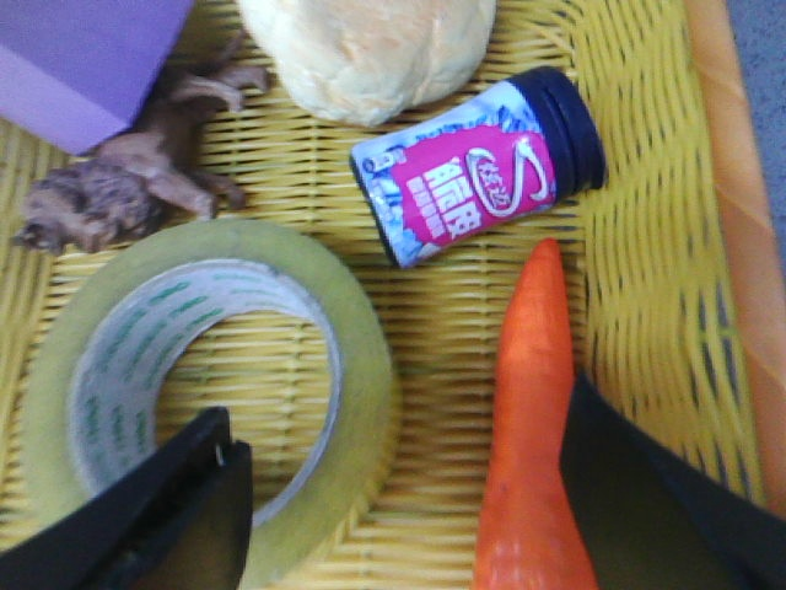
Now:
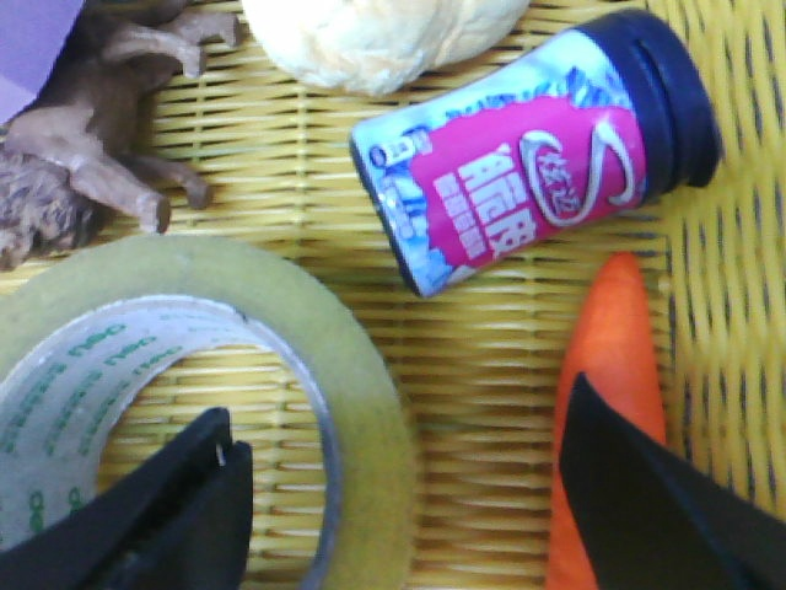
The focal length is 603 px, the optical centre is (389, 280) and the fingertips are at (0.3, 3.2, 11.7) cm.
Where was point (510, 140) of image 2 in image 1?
[459, 154]
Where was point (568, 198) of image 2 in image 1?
[501, 195]
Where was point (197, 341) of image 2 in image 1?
[234, 304]
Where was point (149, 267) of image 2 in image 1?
[208, 240]
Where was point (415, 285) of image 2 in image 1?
[395, 257]
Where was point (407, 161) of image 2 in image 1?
[388, 168]
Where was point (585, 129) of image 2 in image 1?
[510, 147]
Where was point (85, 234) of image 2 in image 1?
[153, 225]
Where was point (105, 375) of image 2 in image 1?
[168, 326]
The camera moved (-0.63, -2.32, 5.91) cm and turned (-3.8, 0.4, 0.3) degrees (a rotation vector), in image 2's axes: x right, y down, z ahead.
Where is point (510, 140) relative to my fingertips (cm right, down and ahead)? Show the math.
Match in image 1: (459, 154)
Lens distortion: small
With the camera's turn undone = (459, 154) rotated by (3.8, -0.4, -0.3) degrees = (455, 111)
Shift in x = 455 - 510 = -55 px
Pixels from centre = 455 - 389 = 66 px
Depth = (focal length * move right - pixels from centre * move ahead) / shift = (603 * (-0.63) - 66 * 5.91) / (-55) = (-379.89 - 390.06) / (-55) = -769.95 / (-55) = 14.0 cm
Right of the camera = (x - centre x) * depth / focal length = (510 - 389) * 14.0 / 603 = 2.8 cm
Down from the camera = (y - centre y) * depth / focal length = (140 - 280) * 14.0 / 603 = -3.3 cm
Offset = (right, down, depth) - fingertips = (2.8, -3.3, 14.0) - (0.3, 3.2, 11.7) = (2.5, -6.5, 2.3) cm
Between the fingers? no
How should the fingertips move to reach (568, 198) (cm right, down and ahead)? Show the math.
Match in image 1: (501, 195)
Lens distortion: small
With the camera's turn undone = (501, 195) rotated by (3.8, -0.4, -0.3) degrees = (497, 153)
Shift in x = 497 - 568 = -71 px
Pixels from centre = 497 - 389 = 108 px
Depth = (focal length * move right - pixels from centre * move ahead) / shift = (603 * (-0.63) - 108 * 5.91) / (-71) = (-379.89 - 638.28) / (-71) = -1018.17 / (-71) = 14.3 cm
Right of the camera = (x - centre x) * depth / focal length = (568 - 389) * 14.3 / 603 = 4.2 cm
Down from the camera = (y - centre y) * depth / focal length = (198 - 280) * 14.3 / 603 = -1.9 cm
Offset = (right, down, depth) - fingertips = (4.2, -1.9, 14.3) - (0.3, 3.2, 11.7) = (3.9, -5.1, 2.6) cm
Between the fingers? no
